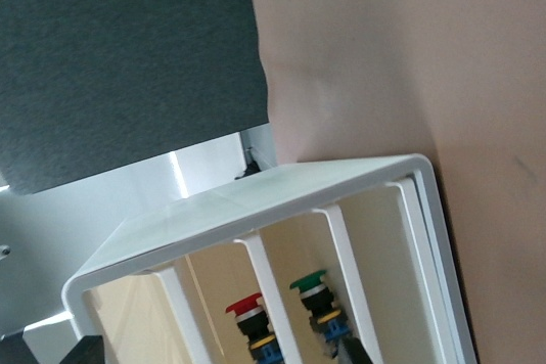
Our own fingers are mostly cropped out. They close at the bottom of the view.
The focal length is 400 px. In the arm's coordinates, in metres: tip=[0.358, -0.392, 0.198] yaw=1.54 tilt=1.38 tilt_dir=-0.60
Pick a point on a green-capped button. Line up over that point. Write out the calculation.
Green-capped button: pixel (317, 297)
Spot straight below the gripper: right of the image
Offset right in the image ~ -0.052 m
Offset up in the image ~ -0.195 m
Image right, in the arm's axes = (cos(yaw), sin(yaw)) = (cos(1.54), sin(1.54)) = (0.031, 1.000)
Image up, in the arm's axes = (-sin(yaw), cos(yaw)) = (-1.000, 0.031)
Move = offset right * image right + offset up * image up = -0.052 * (0.031, 1.000) + (-0.195) * (-1.000, 0.031) = (0.193, -0.058) m
Goal = tip + move = (0.358, -0.392) + (0.193, -0.058) = (0.551, -0.450) m
Distance to move = sqrt(0.193**2 + (-0.058)**2) = 0.202 m
Already lined up (within 0.02 m)? 0.202 >= 0.02, so no
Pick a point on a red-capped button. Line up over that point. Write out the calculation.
Red-capped button: pixel (254, 319)
Spot straight below the gripper: right of the image
Offset right in the image ~ -0.052 m
Offset up in the image ~ -0.188 m
Image right, in the arm's axes = (cos(yaw), sin(yaw)) = (cos(1.54), sin(1.54)) = (0.031, 1.000)
Image up, in the arm's axes = (-sin(yaw), cos(yaw)) = (-1.000, 0.031)
Move = offset right * image right + offset up * image up = -0.052 * (0.031, 1.000) + (-0.188) * (-1.000, 0.031) = (0.186, -0.058) m
Goal = tip + move = (0.358, -0.392) + (0.186, -0.058) = (0.544, -0.450) m
Distance to move = sqrt(0.186**2 + (-0.058)**2) = 0.195 m
Already lined up (within 0.02 m)? 0.195 >= 0.02, so no
